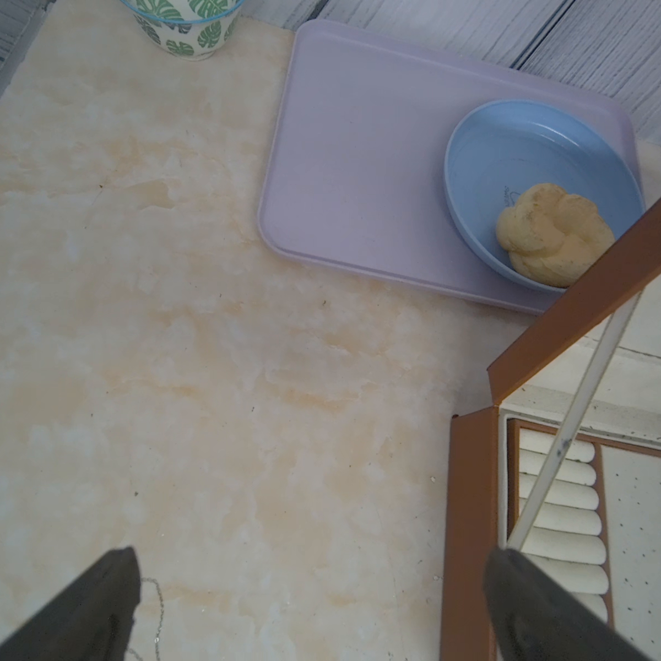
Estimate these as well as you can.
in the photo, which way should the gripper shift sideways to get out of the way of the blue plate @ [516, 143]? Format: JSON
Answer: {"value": "left"}
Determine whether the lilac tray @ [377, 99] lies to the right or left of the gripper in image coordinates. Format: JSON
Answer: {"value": "right"}
